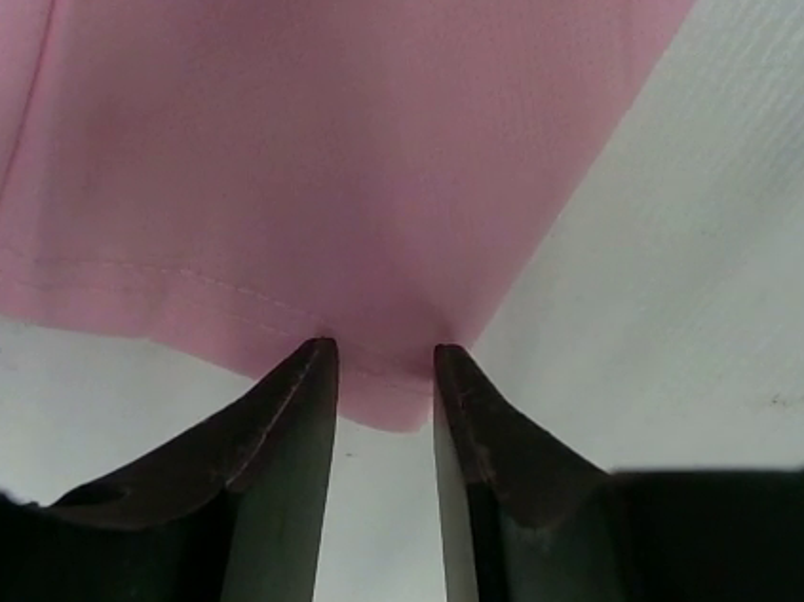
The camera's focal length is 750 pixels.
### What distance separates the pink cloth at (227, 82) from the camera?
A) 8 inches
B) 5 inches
B

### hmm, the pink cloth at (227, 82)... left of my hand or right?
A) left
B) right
A

